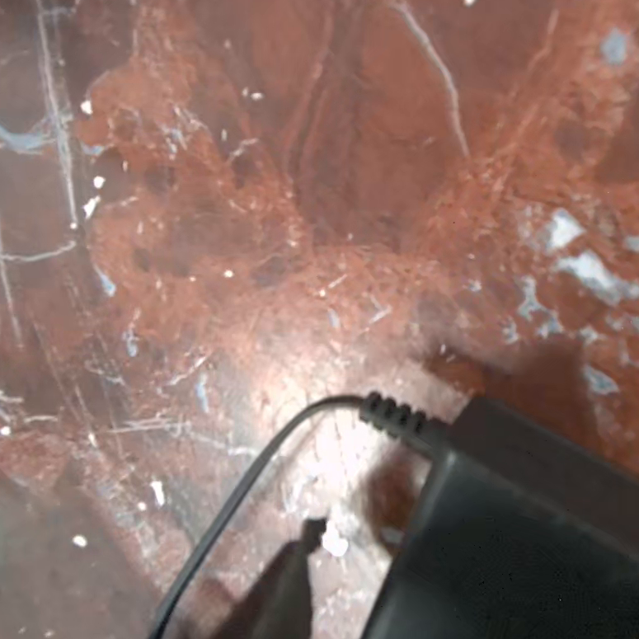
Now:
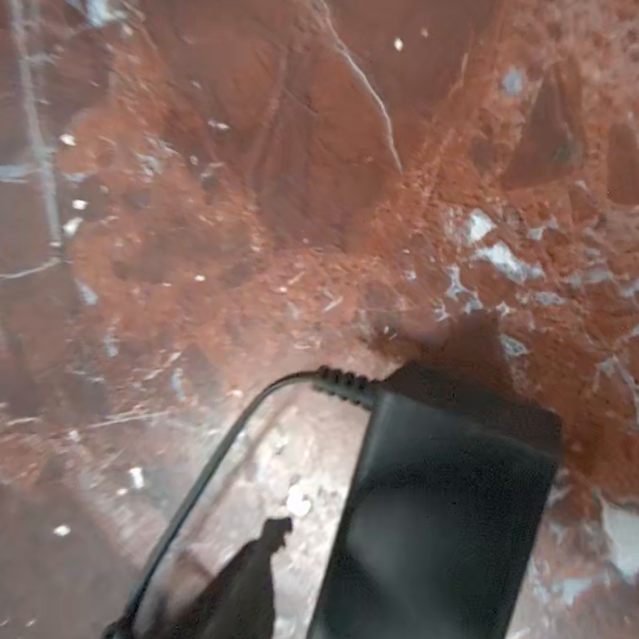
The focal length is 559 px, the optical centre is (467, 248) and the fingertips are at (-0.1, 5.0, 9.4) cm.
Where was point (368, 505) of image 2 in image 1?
[413, 579]
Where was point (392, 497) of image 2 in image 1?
[442, 578]
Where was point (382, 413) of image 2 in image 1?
[440, 473]
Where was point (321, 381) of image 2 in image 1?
[369, 412]
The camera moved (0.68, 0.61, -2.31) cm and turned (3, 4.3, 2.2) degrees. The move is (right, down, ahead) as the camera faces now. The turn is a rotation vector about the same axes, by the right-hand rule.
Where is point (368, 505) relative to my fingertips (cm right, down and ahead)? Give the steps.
Same point in image 1: (413, 579)
Lens distortion: small
Corrected for the turn = (413, 579) rotated by (-3, -4.3, -2.2) degrees = (382, 626)
Parallax in y = 626 - 505 = 121 px
Pixels from centre = 626 - 248 = 378 px
Depth = (focal length * move down - pixels from centre * move ahead) / parallax = (559 * 0.61 - 378 * (-2.31)) / 121 = (340.99 - (-873.18)) / 121 = 1214.17 / 121 = 10.0 cm
Right of the camera: about -1.8 cm
Down from the camera: about 4.3 cm
Offset = (right, down, depth) - fingertips = (-1.8, 4.3, 10.0) - (-0.1, 5.0, 9.4) = (-1.7, -0.7, 0.6) cm
If I closed now, would that point be between the fingertips? maybe
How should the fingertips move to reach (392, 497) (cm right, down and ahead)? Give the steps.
Same point in image 1: (442, 578)
Lens distortion: small
Corrected for the turn = (442, 578) rotated by (-3, -4.3, -2.2) degrees = (412, 622)
Parallax in y = 622 - 497 = 125 px
Pixels from centre = 622 - 248 = 374 px
Depth = (focal length * move down - pixels from centre * move ahead) / parallax = (559 * 0.61 - 374 * (-2.31)) / 125 = (340.99 - (-863.94)) / 125 = 1204.93 / 125 = 9.6 cm
Right of the camera: about -1.3 cm
Down from the camera: about 4.0 cm
Offset = (right, down, depth) - fingertips = (-1.3, 4.0, 9.6) - (-0.1, 5.0, 9.4) = (-1.2, -1.0, 0.2) cm
If I closed now, would that point be between the fingertips? maybe
